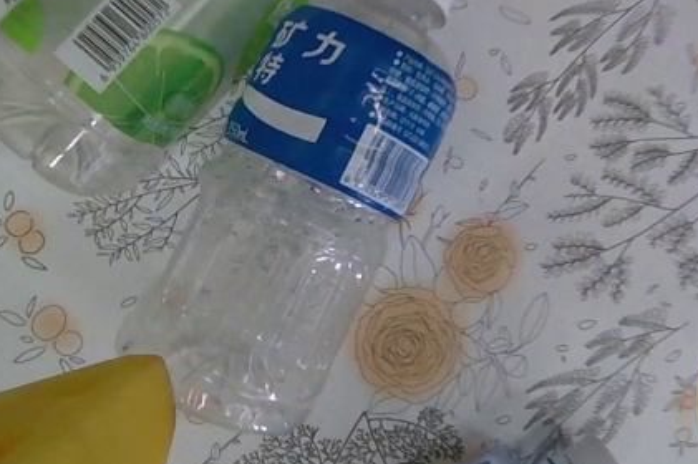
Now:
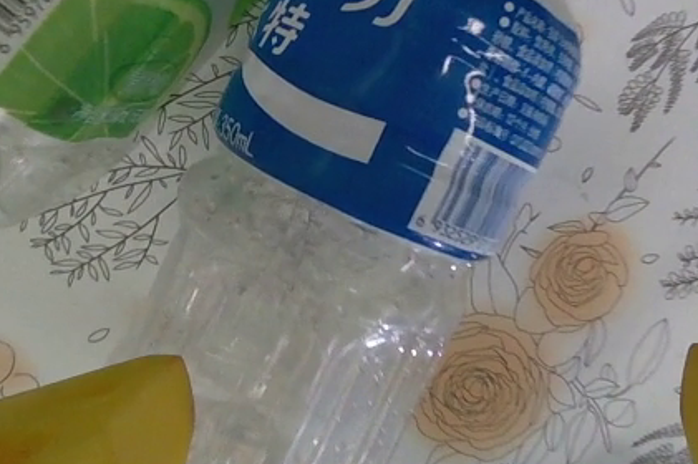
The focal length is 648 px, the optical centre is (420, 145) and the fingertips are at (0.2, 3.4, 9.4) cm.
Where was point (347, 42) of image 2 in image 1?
[305, 74]
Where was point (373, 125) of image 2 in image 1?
[319, 120]
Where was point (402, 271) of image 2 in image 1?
[337, 213]
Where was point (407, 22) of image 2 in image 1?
[339, 62]
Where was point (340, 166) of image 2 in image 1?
[299, 144]
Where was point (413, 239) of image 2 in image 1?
[343, 190]
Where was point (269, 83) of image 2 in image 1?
[258, 100]
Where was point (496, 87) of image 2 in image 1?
[392, 99]
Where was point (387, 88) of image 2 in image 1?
[328, 101]
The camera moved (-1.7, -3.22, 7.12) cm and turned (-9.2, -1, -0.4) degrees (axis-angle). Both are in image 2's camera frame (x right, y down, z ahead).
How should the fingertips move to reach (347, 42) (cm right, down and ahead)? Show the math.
Same point in image 1: (305, 74)
Lens distortion: small
With the camera's turn undone = (305, 74) rotated by (9.2, 1, 0.4) degrees = (314, -35)
Shift in y = -35 − 42 = -77 px
Pixels from centre = -35 − 145 = -180 px
Depth = (focal length × move down − pixels from centre × move ahead) / shift = (648 × (-3.22) − (-180) × 7.12) / (-77) = (-2086.56 − (-1281.6)) / (-77) = -804.96 / (-77) = 10.5 cm
Right of the camera = (x − centre x) × depth / focal length = (347 − 420) × 10.5 / 648 = -1.2 cm
Down from the camera = (y − centre y) × depth / focal length = (42 − 145) × 10.5 / 648 = -1.7 cm
From the fingertips = (right, down, depth) − fingertips = (-1.2, -1.7, 10.5) − (0.2, 3.4, 9.4) = (-1.4, -5.1, 1.1) cm
Between the fingers? no
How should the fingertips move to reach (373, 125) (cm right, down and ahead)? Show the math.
Same point in image 1: (319, 120)
Lens distortion: small
With the camera's turn undone = (319, 120) rotated by (9.2, 1, 0.4) degrees = (329, 14)
Shift in y = 14 − 125 = -111 px
Pixels from centre = 14 − 145 = -131 px
Depth = (focal length × move down − pixels from centre × move ahead) / shift = (648 × (-3.22) − (-131) × 7.12) / (-111) = (-2086.56 − (-932.72)) / (-111) = -1153.84 / (-111) = 10.4 cm
Right of the camera = (x − centre x) × depth / focal length = (373 − 420) × 10.4 / 648 = -0.8 cm
Down from the camera = (y − centre y) × depth / focal length = (125 − 145) × 10.4 / 648 = -0.3 cm
From the fingertips = (right, down, depth) − fingertips = (-0.8, -0.3, 10.4) − (0.2, 3.4, 9.4) = (-1.0, -3.7, 1.0) cm
Between the fingers? no
